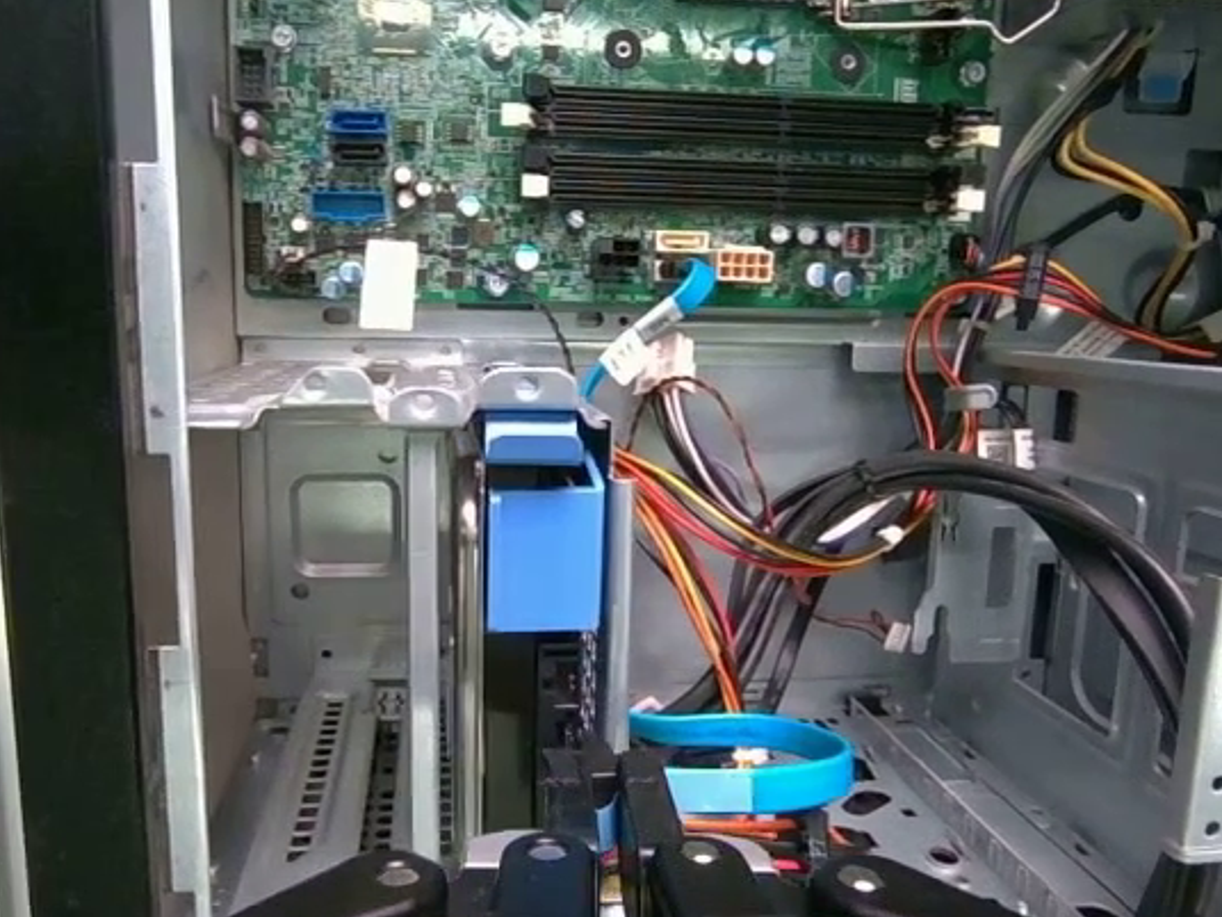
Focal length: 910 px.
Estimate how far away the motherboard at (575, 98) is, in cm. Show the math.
Real size ≈ 24.2 cm
Opposite edges: (233, 98), (983, 98)
Apparent size = 983 − 233 = 750 px
Distance from the camera = focal length × real size / apparent size = 910 × 24.2 / 750 = 29.4 cm
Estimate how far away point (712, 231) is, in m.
0.295
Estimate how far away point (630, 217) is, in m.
0.292
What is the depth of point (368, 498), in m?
0.311
